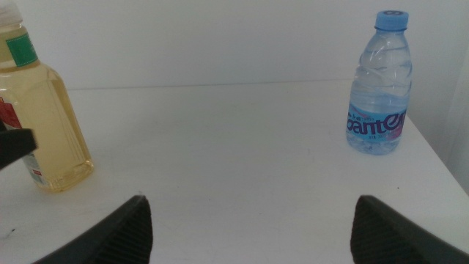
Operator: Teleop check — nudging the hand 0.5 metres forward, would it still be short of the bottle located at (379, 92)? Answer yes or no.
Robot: No
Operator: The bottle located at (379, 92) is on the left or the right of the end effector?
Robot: Right
